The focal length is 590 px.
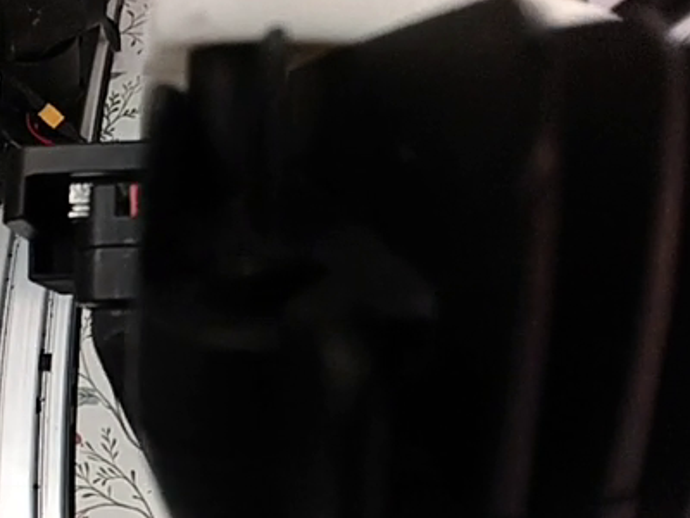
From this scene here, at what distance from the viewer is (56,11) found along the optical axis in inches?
11.60

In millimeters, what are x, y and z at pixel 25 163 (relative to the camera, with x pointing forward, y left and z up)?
(87, 53, 17)

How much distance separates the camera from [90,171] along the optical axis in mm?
88

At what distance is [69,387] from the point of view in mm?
319

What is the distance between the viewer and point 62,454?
300 millimetres

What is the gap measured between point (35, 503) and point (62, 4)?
291 millimetres

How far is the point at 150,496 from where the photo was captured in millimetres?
307

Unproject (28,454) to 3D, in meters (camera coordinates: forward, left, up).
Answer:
(0.292, 0.182, -0.113)

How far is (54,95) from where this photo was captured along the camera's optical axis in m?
0.360

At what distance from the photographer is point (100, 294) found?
85 millimetres

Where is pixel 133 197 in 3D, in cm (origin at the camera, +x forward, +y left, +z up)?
(9.0, 3.4, 1.0)

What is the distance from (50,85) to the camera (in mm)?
352

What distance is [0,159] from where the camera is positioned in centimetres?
36.1

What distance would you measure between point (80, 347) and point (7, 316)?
0.052m

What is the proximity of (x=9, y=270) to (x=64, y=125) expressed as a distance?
0.101m
